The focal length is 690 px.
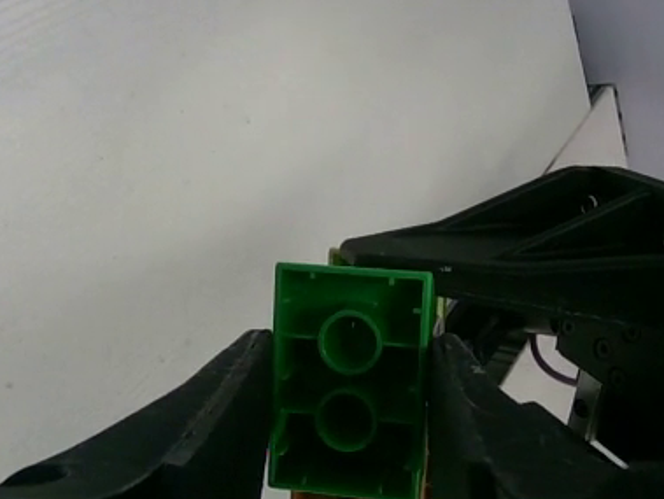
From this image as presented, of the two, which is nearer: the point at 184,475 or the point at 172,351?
the point at 184,475

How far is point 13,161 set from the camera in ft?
0.98

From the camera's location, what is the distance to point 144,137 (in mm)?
342

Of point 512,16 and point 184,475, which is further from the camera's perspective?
point 512,16

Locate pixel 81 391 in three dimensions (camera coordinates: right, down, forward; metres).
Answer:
(-0.119, 0.068, 0.330)

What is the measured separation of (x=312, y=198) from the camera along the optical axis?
0.43 metres

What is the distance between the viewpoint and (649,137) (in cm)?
75.1

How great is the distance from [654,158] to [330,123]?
0.49m

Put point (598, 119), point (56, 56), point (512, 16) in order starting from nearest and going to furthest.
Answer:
point (56, 56) → point (512, 16) → point (598, 119)

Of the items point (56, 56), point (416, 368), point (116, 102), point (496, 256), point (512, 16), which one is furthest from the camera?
point (512, 16)

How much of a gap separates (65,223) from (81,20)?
9.1 cm

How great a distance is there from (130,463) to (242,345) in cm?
5.6

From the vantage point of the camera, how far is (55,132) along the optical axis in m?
0.31

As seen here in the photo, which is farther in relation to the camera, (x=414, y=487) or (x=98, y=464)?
(x=414, y=487)

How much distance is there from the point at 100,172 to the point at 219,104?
0.08 metres

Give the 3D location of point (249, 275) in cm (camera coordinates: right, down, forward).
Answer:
(-4.7, 1.5, 39.7)

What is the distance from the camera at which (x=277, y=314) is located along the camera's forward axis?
0.14 metres

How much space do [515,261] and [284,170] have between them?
0.882 ft

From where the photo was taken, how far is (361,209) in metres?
0.46

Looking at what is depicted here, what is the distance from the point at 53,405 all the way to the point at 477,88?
0.39 meters

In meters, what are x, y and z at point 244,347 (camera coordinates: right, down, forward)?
(-0.017, 0.019, 0.133)

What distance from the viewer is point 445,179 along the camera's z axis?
1.737 ft

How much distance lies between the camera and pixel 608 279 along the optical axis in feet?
0.46
